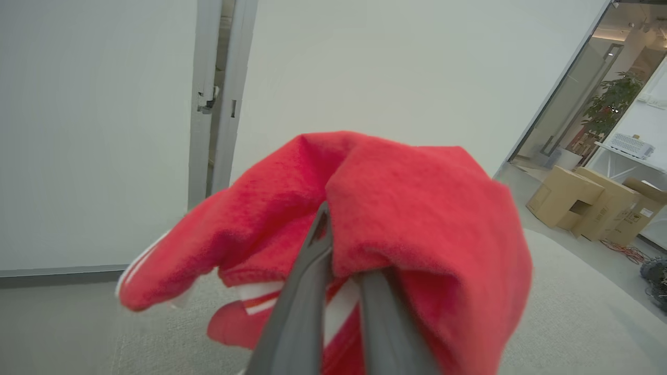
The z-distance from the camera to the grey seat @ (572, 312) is 0.50 m.
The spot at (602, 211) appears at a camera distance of 1.89 m.
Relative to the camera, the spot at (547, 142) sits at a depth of 3.69 m.
